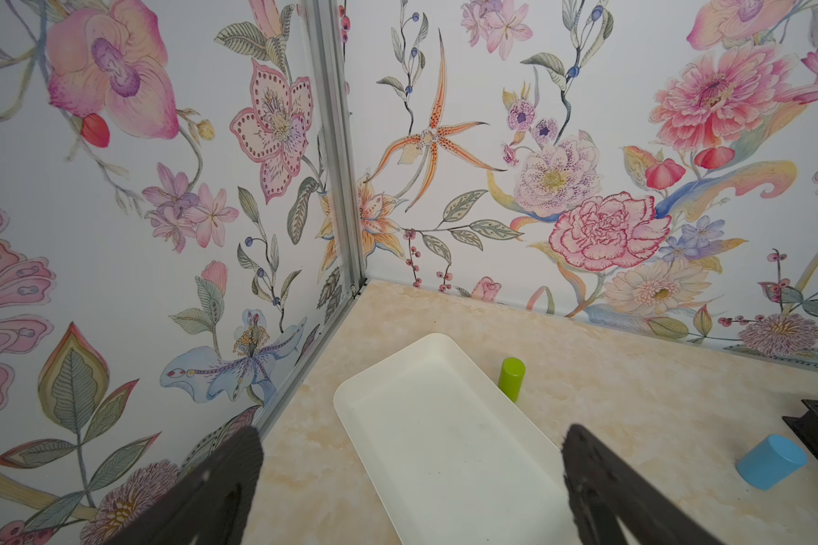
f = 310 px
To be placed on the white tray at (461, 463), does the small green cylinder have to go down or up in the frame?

down

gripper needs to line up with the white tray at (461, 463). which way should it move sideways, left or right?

right

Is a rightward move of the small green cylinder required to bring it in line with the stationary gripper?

No.

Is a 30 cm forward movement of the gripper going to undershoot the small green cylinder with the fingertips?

No.

